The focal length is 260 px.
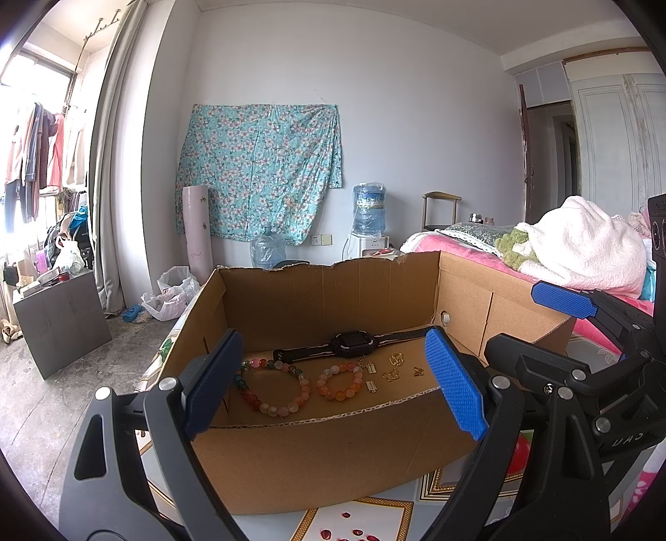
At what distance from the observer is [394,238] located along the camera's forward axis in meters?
2.220

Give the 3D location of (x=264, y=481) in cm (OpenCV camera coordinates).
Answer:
(-4.0, 12.1, 10.2)

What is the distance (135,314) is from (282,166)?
62.19 inches

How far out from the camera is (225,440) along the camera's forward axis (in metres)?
0.087

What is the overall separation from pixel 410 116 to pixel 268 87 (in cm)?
124.9

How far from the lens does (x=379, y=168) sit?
2042mm

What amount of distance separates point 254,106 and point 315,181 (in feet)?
2.790

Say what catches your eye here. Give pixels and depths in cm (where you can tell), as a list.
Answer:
- black watch [354, 343]: 29.8 cm
- smaller orange bead bracelet [339, 380]
- large multicoloured bead bracelet [270, 387]
- grey cabinet [62, 320]
- open cardboard box [333, 449]: 10.0 cm
- white fluffy throw [582, 245]

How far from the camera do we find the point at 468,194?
209.2 cm

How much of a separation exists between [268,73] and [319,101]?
21.05 inches

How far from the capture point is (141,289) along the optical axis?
1.360 m

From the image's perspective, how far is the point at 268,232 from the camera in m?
2.038

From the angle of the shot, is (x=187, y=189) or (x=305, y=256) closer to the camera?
(x=187, y=189)

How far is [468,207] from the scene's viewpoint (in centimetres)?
212.6

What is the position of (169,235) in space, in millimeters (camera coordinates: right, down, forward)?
(-1287, -248, 1670)

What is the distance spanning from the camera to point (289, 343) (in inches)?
11.94

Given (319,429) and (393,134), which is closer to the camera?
(319,429)

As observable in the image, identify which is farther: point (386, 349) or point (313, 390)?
point (386, 349)
